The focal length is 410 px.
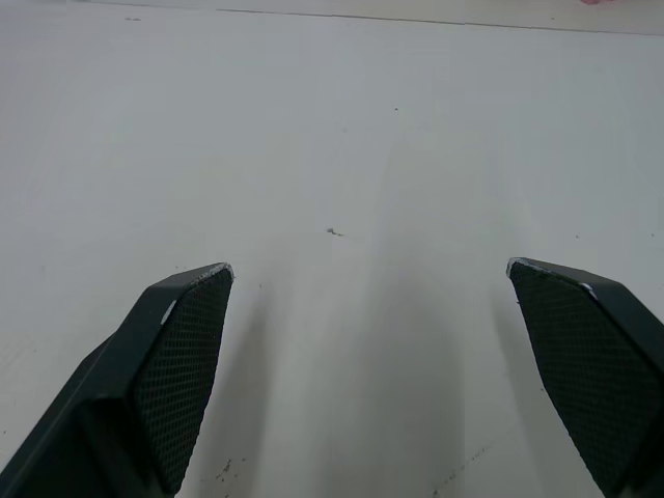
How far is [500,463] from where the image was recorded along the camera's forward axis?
0.095m

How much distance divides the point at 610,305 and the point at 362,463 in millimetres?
65

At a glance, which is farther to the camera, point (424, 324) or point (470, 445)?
point (424, 324)

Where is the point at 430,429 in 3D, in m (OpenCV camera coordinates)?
(0.025, 0.046, 0.102)

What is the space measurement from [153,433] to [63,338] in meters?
0.076

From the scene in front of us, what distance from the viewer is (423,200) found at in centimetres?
15.4

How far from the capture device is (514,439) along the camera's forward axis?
0.098m

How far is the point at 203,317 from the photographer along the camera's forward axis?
85 mm

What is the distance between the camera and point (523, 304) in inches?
3.93

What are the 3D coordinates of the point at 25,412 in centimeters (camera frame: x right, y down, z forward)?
(-7.8, 4.3, 10.4)

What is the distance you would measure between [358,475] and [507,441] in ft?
0.122

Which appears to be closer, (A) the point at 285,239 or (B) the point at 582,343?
(B) the point at 582,343

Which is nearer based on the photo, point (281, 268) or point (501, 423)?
point (501, 423)

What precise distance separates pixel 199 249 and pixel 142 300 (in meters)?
0.069

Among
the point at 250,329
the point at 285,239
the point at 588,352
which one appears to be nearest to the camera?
the point at 588,352

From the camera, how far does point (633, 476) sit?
63mm

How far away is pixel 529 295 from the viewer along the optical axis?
9.5cm

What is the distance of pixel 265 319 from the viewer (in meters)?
0.121

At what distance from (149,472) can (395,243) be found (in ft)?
0.326

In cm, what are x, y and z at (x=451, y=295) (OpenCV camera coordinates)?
(3.8, 1.5, 12.7)

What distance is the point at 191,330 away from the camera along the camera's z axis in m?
0.076

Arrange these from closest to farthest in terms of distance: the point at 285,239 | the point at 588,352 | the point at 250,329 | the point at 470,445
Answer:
the point at 588,352 → the point at 470,445 → the point at 250,329 → the point at 285,239

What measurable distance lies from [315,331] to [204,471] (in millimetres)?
45
